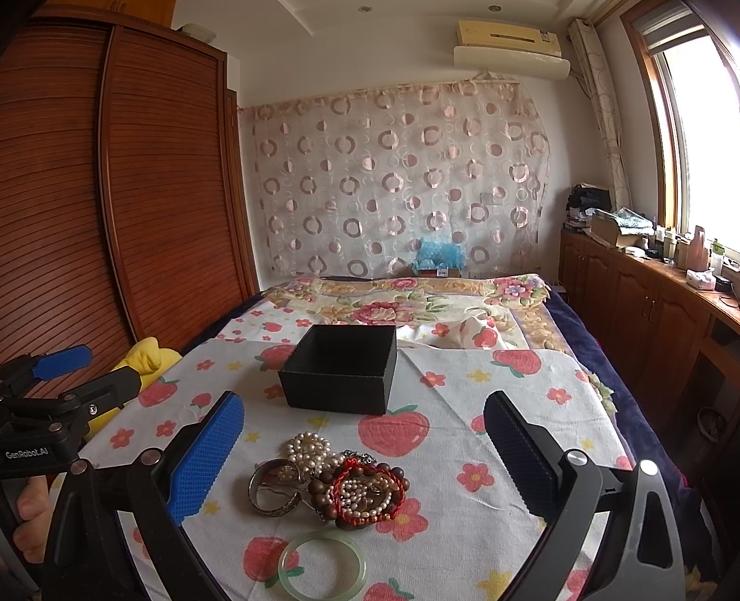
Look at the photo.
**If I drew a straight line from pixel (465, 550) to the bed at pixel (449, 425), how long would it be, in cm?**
Around 15.2cm.

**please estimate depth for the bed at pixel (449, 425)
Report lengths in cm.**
Around 30.3cm.

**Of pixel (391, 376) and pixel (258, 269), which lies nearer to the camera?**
Pixel (391, 376).

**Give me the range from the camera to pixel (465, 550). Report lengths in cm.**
Around 16.3cm.

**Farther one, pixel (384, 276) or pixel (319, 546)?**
Pixel (384, 276).

